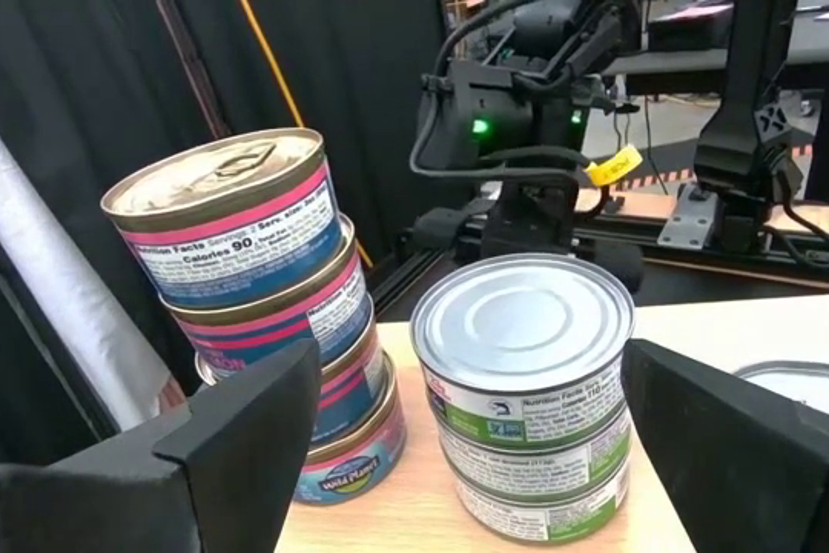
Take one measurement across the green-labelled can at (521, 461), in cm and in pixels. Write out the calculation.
Actual size ≈ 7.2 cm
Endpoints: (451, 467), (627, 453)
Size in the image = √((627 − 451)² + (467 − 453)²) = 177 px
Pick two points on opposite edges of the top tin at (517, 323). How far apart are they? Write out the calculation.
Actual size ≈ 8.5 cm
Endpoints: (412, 323), (633, 323)
Size in the image = 633 − 412 = 221 px
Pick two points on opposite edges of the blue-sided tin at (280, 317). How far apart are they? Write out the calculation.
Actual size ≈ 7.4 cm
Endpoints: (202, 357), (362, 276)
Size in the image = √((362 − 202)² + (357 − 276)²) = 179 px
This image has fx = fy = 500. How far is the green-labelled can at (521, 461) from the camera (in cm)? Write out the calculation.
Distance = focal length × actual size / size in the image = 500 × 7.2 / 177 = 20.3 cm
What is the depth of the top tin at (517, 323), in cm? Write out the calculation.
Distance = focal length × actual size / size in the image = 500 × 8.5 / 221 = 19.2 cm
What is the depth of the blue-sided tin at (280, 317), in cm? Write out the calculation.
Distance = focal length × actual size / size in the image = 500 × 7.4 / 179 = 20.7 cm
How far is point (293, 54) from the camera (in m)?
1.734
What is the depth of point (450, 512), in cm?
23.7
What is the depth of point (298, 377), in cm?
9.3
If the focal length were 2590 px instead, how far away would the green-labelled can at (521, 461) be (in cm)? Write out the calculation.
Distance = focal length × actual size / size in the image = 2590 × 7.2 / 177 = 105.4 cm
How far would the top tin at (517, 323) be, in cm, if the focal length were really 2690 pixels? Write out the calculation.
Distance = focal length × actual size / size in the image = 2690 × 8.5 / 221 = 103.5 cm
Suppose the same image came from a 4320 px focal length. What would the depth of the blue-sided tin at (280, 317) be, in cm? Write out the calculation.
Distance = focal length × actual size / size in the image = 4320 × 7.4 / 179 = 178.6 cm
